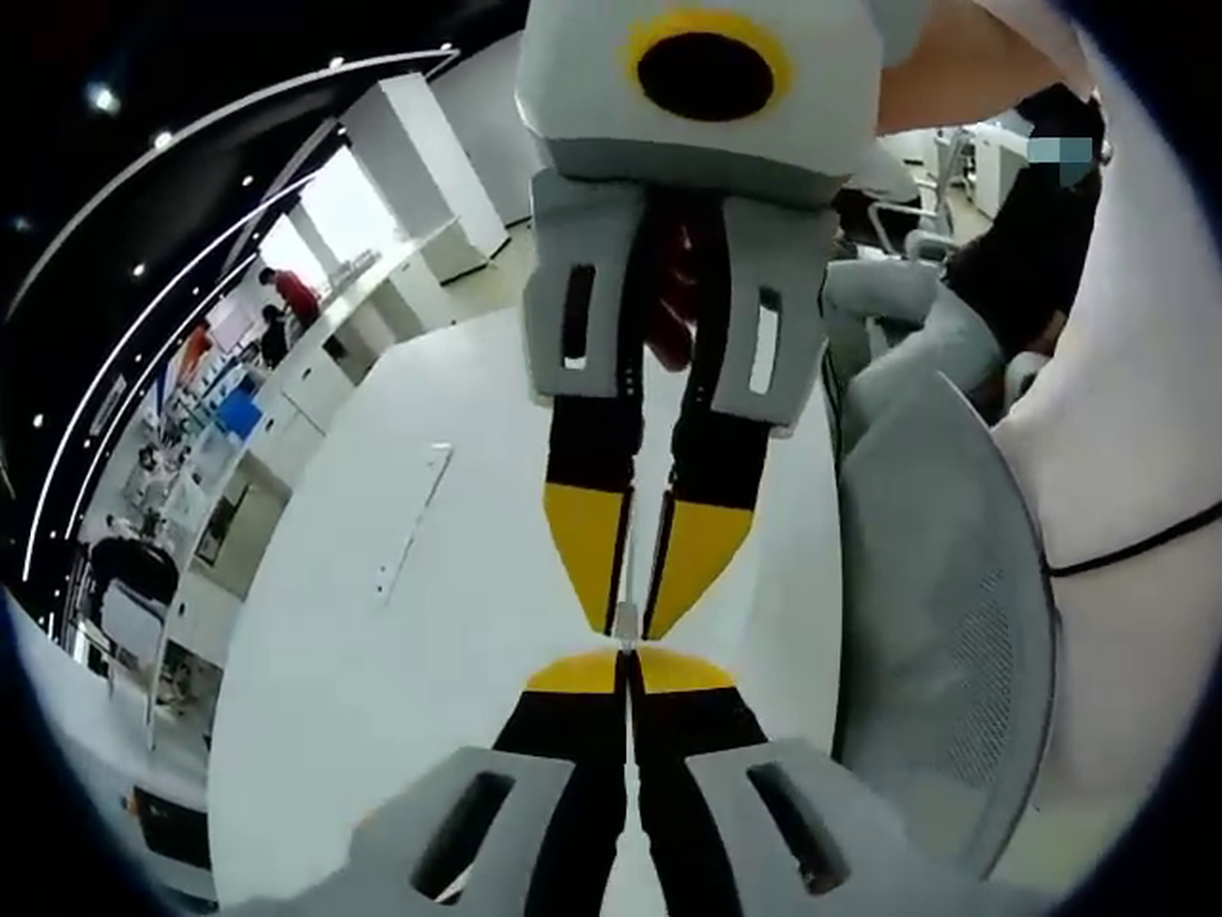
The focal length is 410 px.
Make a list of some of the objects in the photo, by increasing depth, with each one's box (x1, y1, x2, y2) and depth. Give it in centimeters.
1. white cabinet: [248, 395, 325, 491], 171.6 cm
2. white cabinet: [283, 350, 355, 432], 192.7 cm
3. white cabinet: [391, 256, 454, 331], 264.4 cm
4. white cabinet: [422, 220, 487, 283], 360.7 cm

